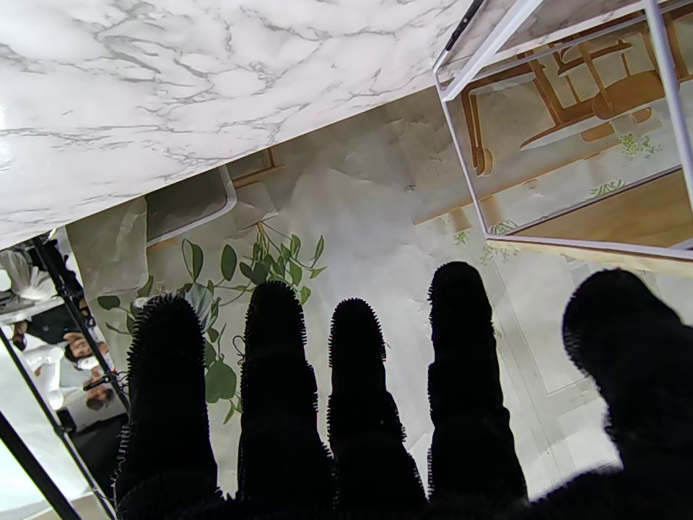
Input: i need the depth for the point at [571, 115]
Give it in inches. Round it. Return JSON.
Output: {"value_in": 27}
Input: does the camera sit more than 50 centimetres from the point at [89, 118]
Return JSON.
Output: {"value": false}
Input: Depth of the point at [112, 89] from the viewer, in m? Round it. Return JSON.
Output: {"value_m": 0.21}
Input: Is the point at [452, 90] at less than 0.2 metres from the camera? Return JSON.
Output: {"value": false}
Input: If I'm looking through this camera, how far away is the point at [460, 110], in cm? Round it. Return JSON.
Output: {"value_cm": 68}
